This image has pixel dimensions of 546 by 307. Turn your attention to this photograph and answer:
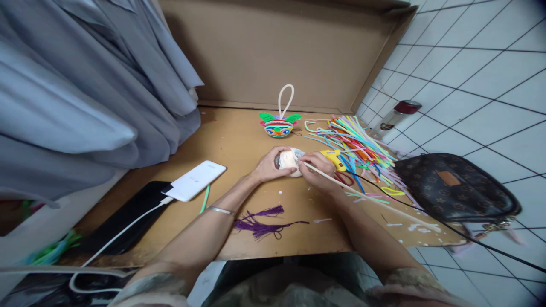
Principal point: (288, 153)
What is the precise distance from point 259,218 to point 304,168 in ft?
0.590

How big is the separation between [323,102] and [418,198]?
27.93 inches

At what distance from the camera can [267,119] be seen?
45.7 cm

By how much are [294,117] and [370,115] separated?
469 millimetres

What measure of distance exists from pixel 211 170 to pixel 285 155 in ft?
0.699

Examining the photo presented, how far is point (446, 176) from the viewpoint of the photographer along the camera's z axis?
338 mm

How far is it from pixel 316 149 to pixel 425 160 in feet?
1.034

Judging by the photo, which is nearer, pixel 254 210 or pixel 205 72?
pixel 254 210

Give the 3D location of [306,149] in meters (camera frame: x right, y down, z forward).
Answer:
(0.064, -0.019, 0.487)

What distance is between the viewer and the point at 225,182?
36.8 cm

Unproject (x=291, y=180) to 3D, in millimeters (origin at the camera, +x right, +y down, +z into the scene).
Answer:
(7, 104, 385)

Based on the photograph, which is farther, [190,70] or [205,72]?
[205,72]

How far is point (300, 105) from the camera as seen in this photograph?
2.553ft

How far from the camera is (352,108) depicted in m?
0.776

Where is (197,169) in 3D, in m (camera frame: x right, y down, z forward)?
(-0.242, 0.058, 0.356)

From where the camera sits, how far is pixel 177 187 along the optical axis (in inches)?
12.32

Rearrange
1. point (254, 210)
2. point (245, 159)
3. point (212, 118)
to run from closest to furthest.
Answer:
point (254, 210)
point (245, 159)
point (212, 118)

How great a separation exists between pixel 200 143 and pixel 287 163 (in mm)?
345

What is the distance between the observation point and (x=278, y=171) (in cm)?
31.4

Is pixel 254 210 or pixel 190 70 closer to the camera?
pixel 254 210

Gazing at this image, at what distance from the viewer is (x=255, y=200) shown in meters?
0.333

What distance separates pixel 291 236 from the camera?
27.8 centimetres

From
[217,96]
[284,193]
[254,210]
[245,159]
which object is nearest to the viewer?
[254,210]
